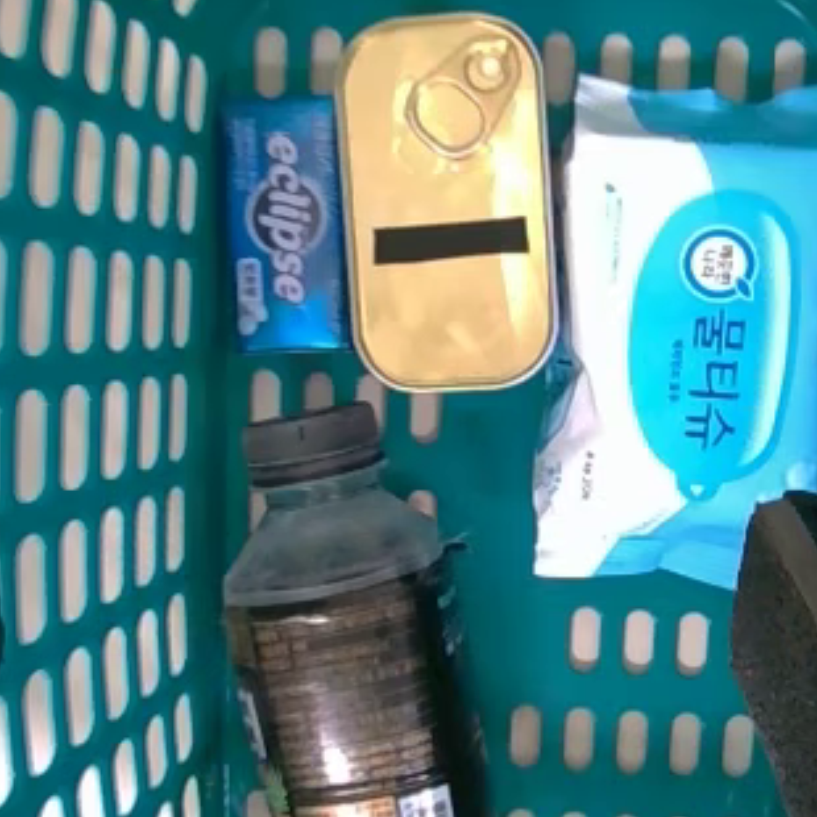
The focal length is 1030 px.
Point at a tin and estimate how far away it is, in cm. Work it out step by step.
Location: (449, 212)
Opposite edges: (435, 17), (460, 390)
Span in the image = √((460 - 435)² + (390 - 17)²) = 374 px
Real span ≈ 10.1 cm
Distance = focal length × real span / span in the image = 1030 × 10.1 / 374 = 27.8 cm
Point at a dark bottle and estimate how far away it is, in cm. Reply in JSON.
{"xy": [359, 712], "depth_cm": 28.2}
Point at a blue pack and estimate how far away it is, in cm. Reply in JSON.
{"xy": [283, 225], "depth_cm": 31.2}
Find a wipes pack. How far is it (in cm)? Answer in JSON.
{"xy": [702, 343], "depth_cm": 28.0}
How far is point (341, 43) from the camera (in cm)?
32.7
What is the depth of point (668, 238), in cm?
28.0
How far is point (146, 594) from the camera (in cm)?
29.9
